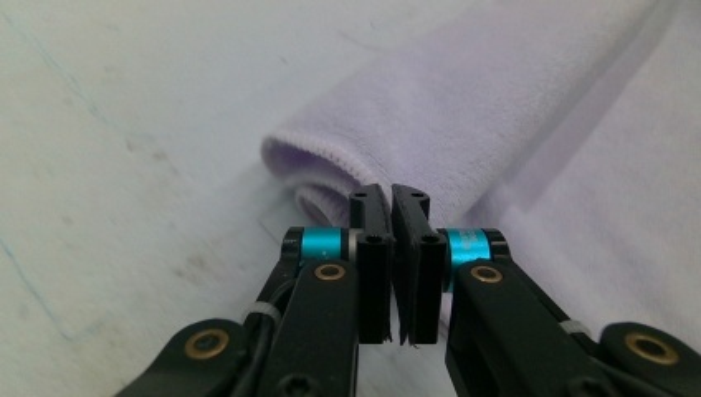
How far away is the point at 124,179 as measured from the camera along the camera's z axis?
0.478 ft

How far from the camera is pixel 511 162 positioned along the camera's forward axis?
17.3 centimetres

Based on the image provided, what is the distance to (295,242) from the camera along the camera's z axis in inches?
3.32

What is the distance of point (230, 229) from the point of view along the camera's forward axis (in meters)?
0.139

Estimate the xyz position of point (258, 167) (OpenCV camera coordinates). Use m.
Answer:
(-0.040, -0.013, 0.156)

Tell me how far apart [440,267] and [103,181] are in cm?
13.9

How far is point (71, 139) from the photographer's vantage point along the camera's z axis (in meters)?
0.153

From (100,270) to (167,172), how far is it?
45mm

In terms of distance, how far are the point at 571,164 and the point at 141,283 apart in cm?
19.6

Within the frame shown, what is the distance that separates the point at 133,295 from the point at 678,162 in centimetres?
26.0

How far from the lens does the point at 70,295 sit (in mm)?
120

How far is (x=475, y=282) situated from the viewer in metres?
0.070

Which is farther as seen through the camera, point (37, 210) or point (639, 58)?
point (639, 58)

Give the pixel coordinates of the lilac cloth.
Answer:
(511, 124)

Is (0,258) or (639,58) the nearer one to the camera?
(0,258)

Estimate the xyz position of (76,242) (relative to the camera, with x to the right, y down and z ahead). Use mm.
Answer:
(-100, 16, 130)

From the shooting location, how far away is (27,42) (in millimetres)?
182

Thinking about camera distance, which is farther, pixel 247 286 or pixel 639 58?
pixel 639 58
